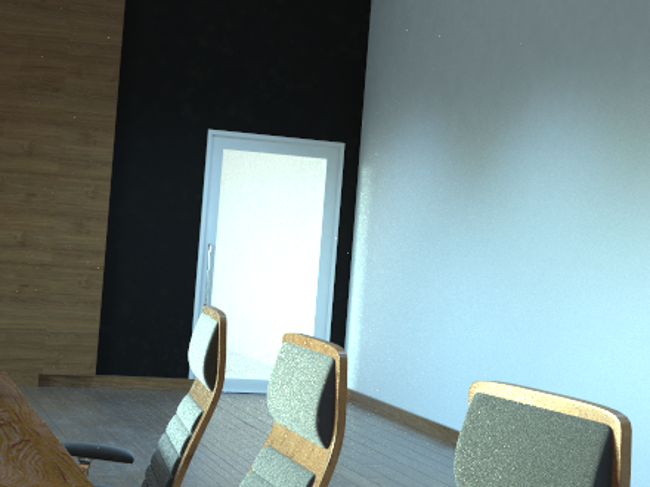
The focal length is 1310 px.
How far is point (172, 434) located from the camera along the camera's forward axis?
3.62 metres

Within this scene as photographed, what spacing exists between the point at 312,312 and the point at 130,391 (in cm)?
172

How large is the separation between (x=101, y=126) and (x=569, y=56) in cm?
408

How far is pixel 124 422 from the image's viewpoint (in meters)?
8.77

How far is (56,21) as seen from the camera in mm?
10232

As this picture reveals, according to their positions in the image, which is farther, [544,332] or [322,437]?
[544,332]

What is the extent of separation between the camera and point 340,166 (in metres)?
11.1

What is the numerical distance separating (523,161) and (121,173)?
3.62 m

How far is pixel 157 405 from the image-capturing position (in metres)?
9.77

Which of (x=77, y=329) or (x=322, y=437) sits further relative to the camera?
(x=77, y=329)

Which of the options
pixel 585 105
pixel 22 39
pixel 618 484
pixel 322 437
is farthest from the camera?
pixel 22 39

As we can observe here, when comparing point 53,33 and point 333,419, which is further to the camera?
point 53,33

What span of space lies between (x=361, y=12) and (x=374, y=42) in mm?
312

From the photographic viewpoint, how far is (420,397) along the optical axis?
9.64 meters

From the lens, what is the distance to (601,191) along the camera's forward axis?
24.5 feet

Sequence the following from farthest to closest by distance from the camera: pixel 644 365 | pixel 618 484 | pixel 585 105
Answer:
pixel 585 105 → pixel 644 365 → pixel 618 484

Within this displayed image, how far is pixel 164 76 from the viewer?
1063 centimetres

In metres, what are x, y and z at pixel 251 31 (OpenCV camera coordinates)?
(-0.61, -1.77, 10.86)

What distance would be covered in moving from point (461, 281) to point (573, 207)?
5.06 feet

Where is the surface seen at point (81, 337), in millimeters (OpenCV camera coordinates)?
(-1933, 745, 10373)

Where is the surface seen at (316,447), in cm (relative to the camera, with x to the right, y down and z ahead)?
(-2, 42, 270)

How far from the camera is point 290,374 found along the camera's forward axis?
112 inches

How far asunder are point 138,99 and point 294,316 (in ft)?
7.37
